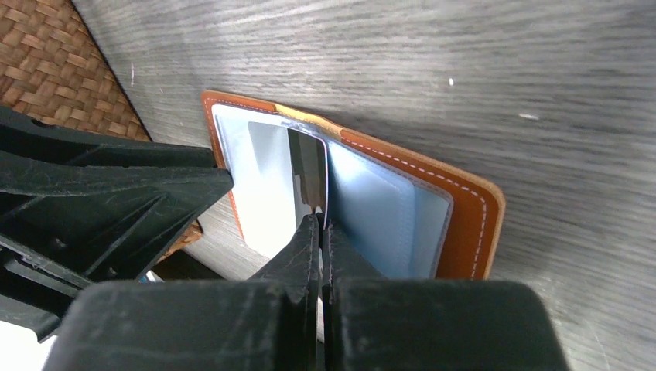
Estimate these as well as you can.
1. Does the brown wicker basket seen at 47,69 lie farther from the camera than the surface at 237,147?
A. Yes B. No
A
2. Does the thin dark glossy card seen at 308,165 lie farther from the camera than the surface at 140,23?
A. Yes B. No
B
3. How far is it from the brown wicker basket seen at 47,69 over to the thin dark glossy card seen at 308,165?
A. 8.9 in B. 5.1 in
A
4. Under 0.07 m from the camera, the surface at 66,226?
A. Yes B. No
B
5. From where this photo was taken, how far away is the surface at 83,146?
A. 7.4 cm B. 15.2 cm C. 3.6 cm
B
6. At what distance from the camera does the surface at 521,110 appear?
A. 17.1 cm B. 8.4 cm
B
